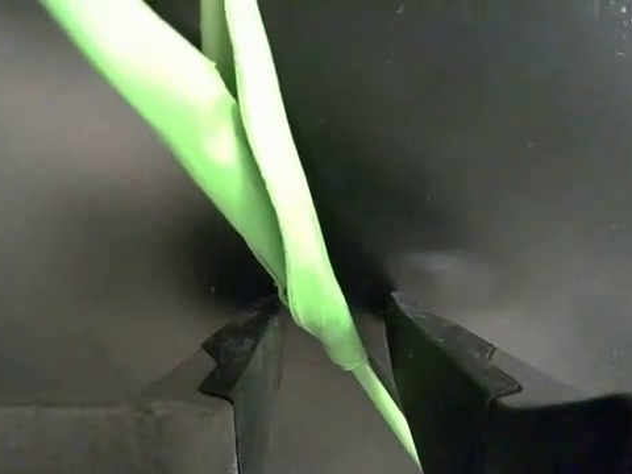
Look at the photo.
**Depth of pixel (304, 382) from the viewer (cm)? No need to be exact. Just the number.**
11

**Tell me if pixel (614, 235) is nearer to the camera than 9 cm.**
No.

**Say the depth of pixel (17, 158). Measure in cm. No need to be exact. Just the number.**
9

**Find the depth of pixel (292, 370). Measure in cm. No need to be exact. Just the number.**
11

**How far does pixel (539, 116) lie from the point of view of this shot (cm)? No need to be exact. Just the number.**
10

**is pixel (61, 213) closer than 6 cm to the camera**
No.

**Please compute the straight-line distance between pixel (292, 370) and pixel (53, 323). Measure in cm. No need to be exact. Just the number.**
6

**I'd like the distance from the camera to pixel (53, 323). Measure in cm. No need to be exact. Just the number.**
10

